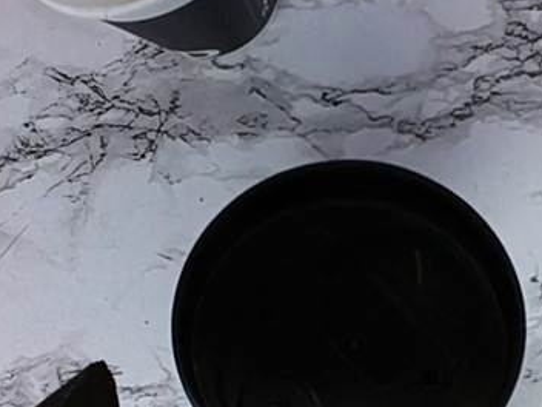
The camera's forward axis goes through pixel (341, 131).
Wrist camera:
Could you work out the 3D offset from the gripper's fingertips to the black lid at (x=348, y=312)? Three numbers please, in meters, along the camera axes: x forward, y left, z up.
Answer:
(0.026, -0.001, 0.010)
